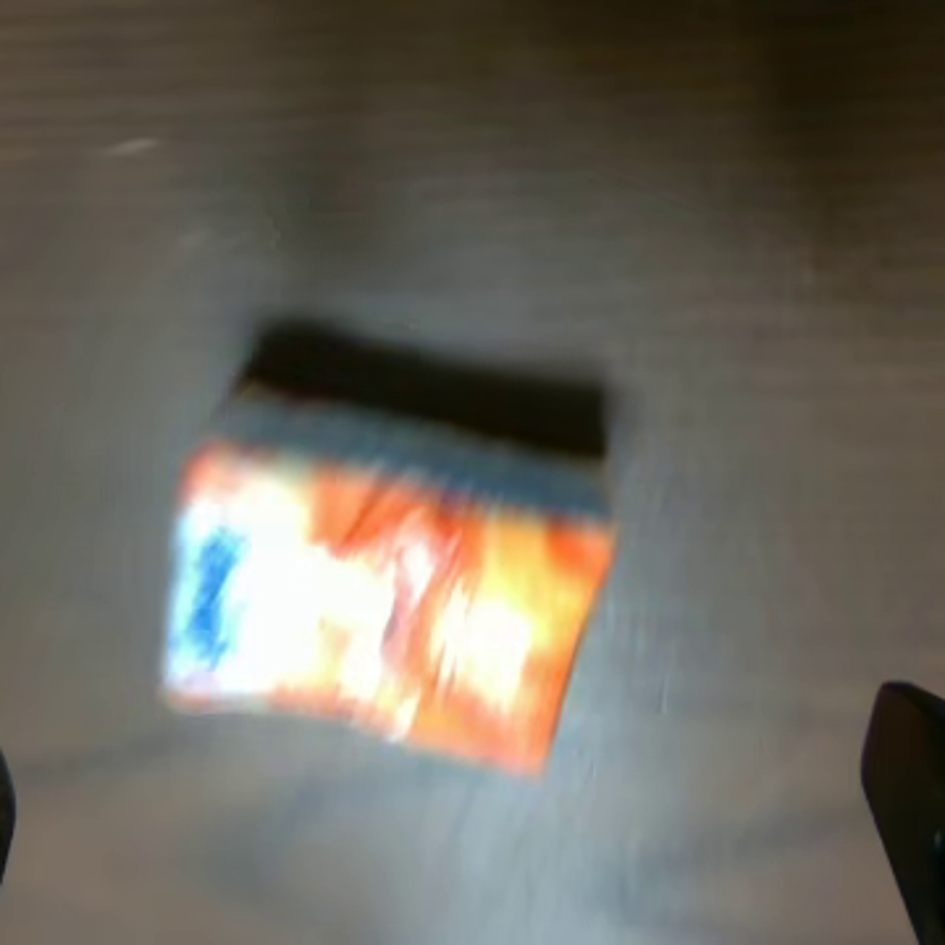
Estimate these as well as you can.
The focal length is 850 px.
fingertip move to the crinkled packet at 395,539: left: 0 cm, up: 1 cm, forward: 4 cm
